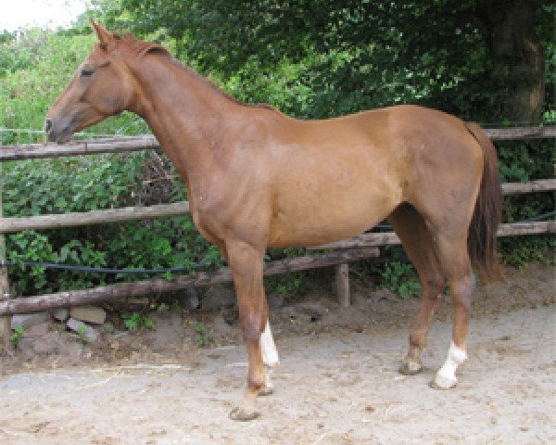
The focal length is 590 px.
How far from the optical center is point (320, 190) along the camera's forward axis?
3.76 meters

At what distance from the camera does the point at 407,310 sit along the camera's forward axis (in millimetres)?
5668

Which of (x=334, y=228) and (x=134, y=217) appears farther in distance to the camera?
(x=134, y=217)

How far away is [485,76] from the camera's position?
636 centimetres

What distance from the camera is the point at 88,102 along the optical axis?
3564 mm

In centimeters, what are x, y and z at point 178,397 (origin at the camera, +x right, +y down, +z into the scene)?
(-65, 114, 386)

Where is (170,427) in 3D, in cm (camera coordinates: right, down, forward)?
(-61, 118, 340)

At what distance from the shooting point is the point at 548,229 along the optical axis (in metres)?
5.92

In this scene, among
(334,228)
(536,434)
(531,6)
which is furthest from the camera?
(531,6)

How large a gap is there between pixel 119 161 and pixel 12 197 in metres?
0.91

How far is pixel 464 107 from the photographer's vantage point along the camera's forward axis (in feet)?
20.7

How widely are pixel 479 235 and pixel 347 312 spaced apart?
174 centimetres

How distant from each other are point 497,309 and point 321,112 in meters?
2.65

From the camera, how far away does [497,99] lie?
620 centimetres

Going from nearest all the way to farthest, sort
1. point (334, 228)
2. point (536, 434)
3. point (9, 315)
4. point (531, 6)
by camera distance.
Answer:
point (536, 434) < point (334, 228) < point (9, 315) < point (531, 6)

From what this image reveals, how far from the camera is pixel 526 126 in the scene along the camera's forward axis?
232 inches

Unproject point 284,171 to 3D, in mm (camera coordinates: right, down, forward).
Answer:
(37, -320, 3686)

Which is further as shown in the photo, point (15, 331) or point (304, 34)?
point (304, 34)

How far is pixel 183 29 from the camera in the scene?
6.18 meters

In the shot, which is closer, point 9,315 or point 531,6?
point 9,315

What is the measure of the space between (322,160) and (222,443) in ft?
5.85

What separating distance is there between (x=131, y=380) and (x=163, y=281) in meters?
0.92

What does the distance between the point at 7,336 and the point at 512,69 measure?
5.35 metres
